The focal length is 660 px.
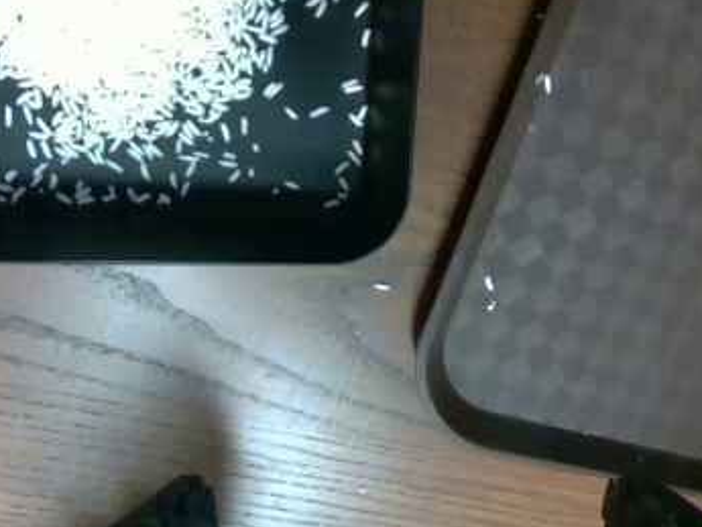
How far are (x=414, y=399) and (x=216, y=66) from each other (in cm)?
15.6

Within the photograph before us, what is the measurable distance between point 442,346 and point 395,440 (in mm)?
49

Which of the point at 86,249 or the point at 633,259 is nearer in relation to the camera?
the point at 86,249

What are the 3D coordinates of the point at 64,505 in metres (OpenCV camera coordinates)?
(-0.118, 0.100, 0.280)

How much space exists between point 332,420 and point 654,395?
5.91 inches

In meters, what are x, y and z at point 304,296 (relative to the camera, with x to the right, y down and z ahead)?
(-0.018, 0.013, 0.264)

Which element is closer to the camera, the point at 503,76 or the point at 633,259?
the point at 503,76

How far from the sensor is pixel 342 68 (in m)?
0.236

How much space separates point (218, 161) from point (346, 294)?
0.071 metres

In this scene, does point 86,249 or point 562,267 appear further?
point 562,267

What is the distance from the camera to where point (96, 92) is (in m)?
0.229

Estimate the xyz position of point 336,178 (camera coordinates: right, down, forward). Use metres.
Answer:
(-0.005, -0.032, 0.248)

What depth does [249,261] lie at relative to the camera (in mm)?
224

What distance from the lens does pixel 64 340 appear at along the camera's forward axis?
258mm

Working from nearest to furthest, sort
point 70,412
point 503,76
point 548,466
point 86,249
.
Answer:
point 86,249 < point 503,76 < point 70,412 < point 548,466

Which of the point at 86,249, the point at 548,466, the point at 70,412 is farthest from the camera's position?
the point at 548,466

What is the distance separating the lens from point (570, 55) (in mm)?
245

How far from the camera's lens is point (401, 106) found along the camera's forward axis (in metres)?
0.227

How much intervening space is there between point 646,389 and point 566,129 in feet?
0.428

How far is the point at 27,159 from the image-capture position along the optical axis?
23.4 centimetres

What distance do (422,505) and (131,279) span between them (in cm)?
16.4

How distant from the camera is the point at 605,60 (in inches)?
9.72

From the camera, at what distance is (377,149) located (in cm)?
24.2
